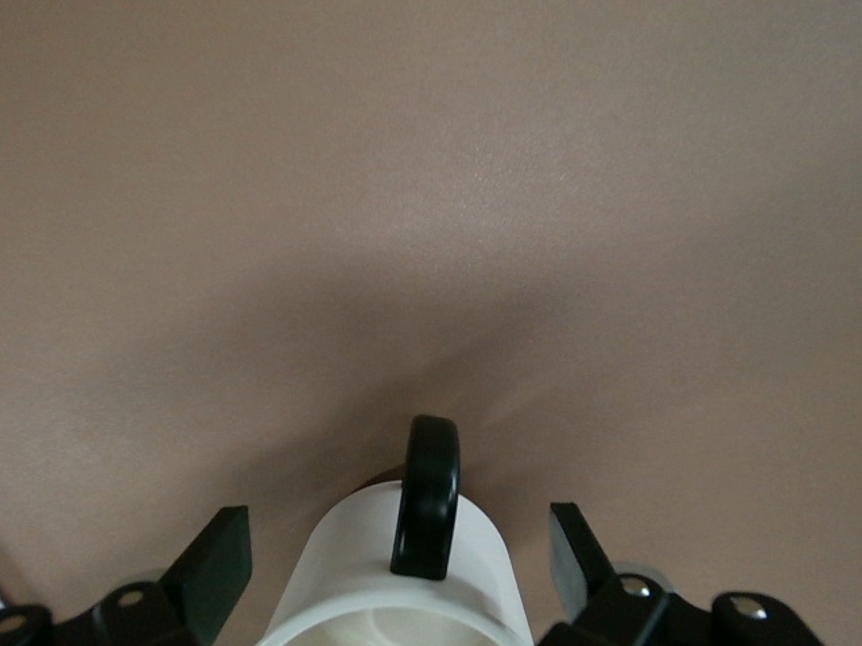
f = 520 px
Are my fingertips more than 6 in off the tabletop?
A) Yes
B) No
B
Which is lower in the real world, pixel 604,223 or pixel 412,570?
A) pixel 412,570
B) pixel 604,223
B
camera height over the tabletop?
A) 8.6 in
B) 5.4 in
A
